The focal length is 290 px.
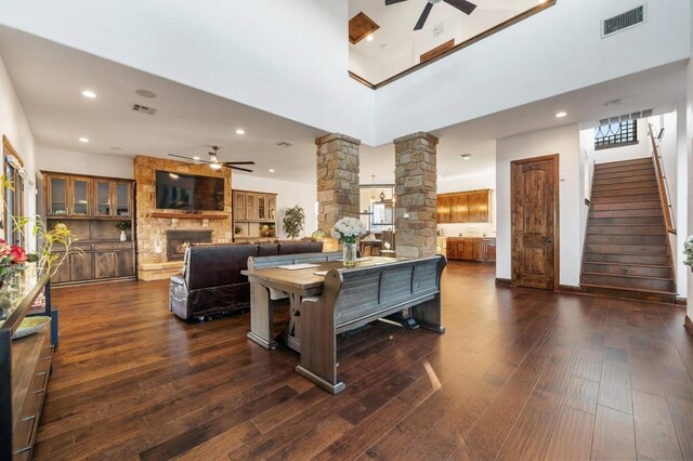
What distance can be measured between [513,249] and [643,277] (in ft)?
5.89

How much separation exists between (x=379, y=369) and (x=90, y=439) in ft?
6.06

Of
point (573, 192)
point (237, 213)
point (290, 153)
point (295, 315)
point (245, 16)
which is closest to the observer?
point (295, 315)

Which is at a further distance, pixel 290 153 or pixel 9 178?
pixel 290 153

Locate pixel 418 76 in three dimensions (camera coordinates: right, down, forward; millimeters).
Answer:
(1255, -2690, 5102)

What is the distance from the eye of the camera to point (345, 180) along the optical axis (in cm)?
515

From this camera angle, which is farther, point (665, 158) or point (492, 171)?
point (492, 171)

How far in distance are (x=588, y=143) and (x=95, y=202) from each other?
1062 cm

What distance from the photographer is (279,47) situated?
429cm

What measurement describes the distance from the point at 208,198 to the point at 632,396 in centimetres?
839

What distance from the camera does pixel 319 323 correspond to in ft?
7.13

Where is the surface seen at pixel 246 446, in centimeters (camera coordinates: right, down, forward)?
(-53, 115, 155)

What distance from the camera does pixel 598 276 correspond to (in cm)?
496

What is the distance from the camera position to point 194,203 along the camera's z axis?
24.9 feet

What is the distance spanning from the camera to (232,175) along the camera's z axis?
8.95 metres

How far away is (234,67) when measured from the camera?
3.82 metres

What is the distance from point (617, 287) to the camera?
15.3 feet

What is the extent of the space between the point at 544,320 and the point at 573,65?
3181 millimetres

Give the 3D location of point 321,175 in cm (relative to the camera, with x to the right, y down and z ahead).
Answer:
(-47, -101, 541)

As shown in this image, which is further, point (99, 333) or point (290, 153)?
point (290, 153)

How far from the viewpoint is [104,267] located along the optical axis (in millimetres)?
6355

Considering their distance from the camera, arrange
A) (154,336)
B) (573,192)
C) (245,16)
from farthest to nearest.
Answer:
(573,192), (245,16), (154,336)

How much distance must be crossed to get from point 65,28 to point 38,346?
289 centimetres
